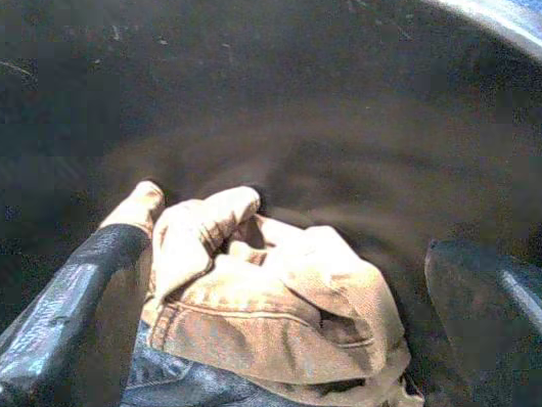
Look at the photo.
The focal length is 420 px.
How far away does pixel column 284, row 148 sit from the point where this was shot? The camera is 201 millimeters from pixel column 284, row 148.
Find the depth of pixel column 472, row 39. Roughly 98 millimeters from the viewpoint.
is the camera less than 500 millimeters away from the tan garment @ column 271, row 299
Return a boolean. True
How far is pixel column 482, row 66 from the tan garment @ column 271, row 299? About 138 millimeters apart.
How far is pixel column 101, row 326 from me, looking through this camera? 66 millimeters or so.
